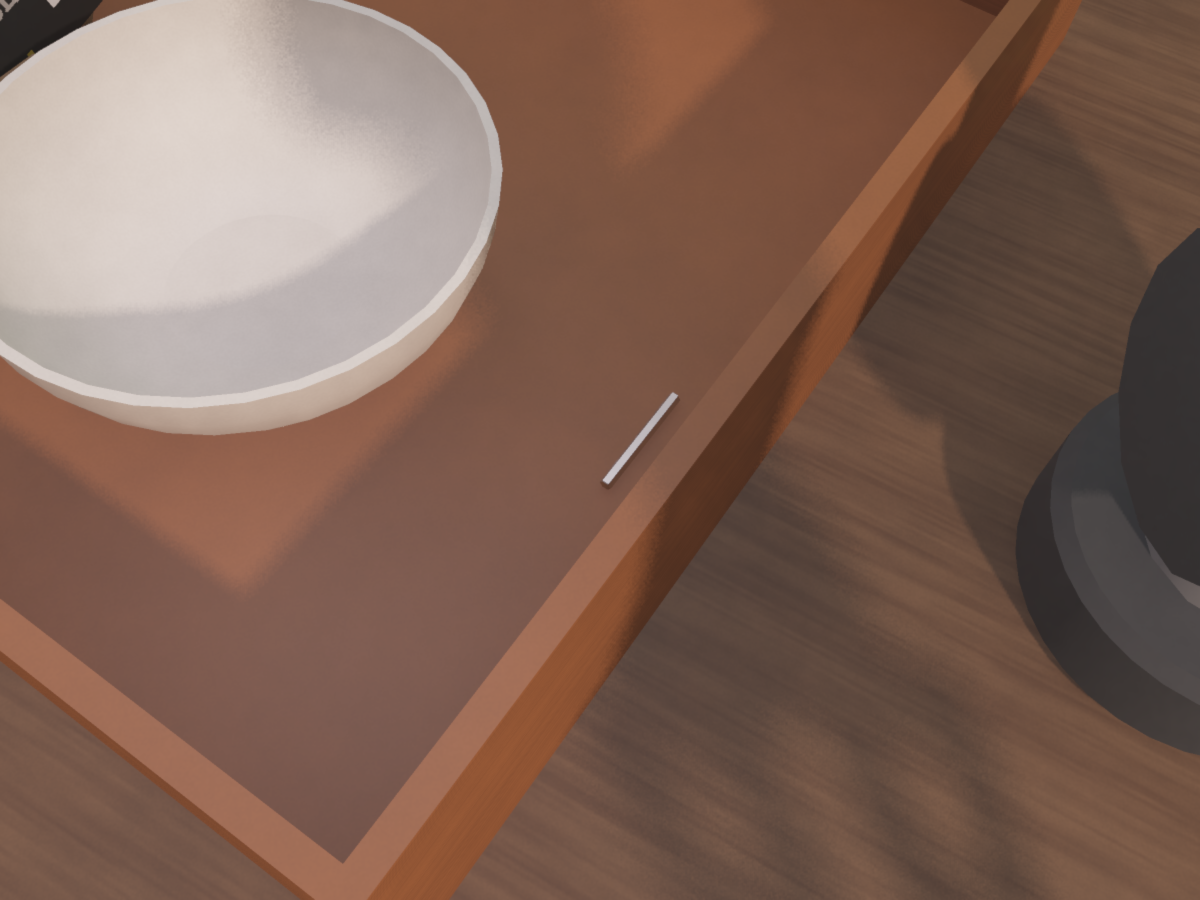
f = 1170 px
- How far does the point at (937, 430) lie from the point of view of this shot, in metres? No need to be exact.
- 0.36 m
- How far does the point at (322, 316) lie from the point of view of this shot, in metres? No need to be exact.
- 0.36 m
- How far does the bowl at (237, 210) lie from the point of view of this shot, in metres? No need to be exact.
- 0.38 m
- How far does the point at (353, 762) lie from the point of view of this shot, in metres? No need to be exact.
- 0.30 m
- How far does the point at (341, 33) lie from the point of view of this shot, in metres? No need to be exact.
- 0.37 m
- How far does the point at (621, 548) lie from the point of view of this shot, in metres? No need to be exact.
- 0.25 m
- Between the bowl at (237, 210) and the point at (725, 702), what's the distance, in metres? No need to be exact.
- 0.22 m
- Estimate depth: the point at (725, 702). Use metres. No need to be exact.
- 0.31 m
